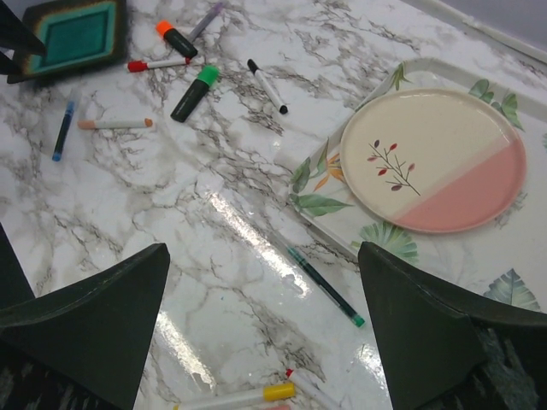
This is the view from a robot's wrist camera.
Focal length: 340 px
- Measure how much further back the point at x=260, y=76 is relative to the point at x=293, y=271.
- Around 12.7 cm deeper.
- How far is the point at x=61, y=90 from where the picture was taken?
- The depth is 57.3 cm.
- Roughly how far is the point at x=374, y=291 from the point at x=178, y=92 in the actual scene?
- It comes to 49.9 cm.
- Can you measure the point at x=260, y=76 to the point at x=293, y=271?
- That's roughly 30.4 cm.
